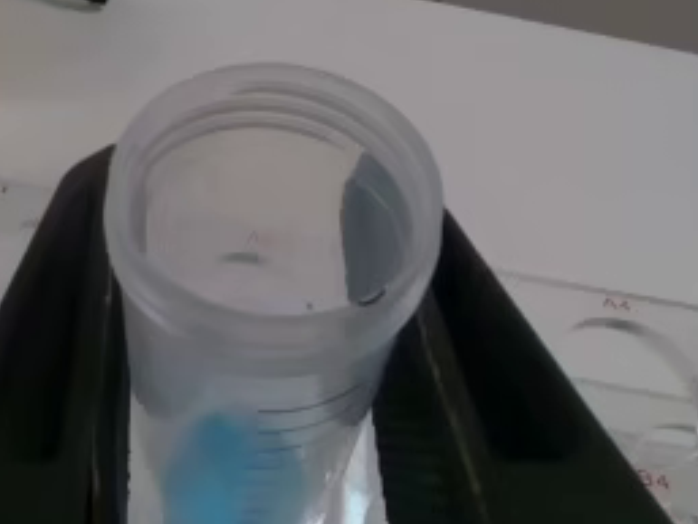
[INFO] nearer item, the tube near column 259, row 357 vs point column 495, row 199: The tube near column 259, row 357.
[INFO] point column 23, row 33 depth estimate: 27.5 cm.
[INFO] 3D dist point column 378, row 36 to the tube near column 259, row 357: 24.5 cm.
